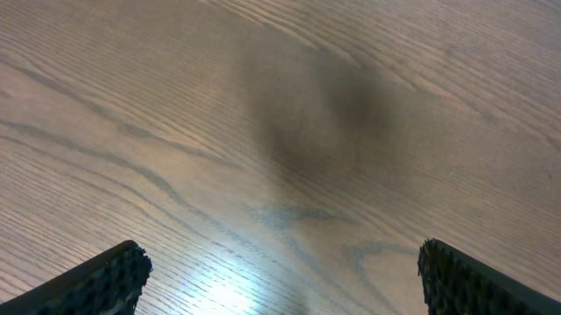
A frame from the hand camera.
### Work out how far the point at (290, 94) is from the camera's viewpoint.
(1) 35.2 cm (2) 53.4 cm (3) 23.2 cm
(1) 35.2 cm

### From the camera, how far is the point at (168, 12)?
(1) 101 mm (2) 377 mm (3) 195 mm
(2) 377 mm

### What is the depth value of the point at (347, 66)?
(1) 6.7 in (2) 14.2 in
(2) 14.2 in

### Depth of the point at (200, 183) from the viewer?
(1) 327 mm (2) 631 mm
(1) 327 mm

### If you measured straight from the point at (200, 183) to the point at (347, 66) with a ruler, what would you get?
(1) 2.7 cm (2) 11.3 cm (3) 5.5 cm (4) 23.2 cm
(4) 23.2 cm

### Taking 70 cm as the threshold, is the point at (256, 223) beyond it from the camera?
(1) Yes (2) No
(2) No

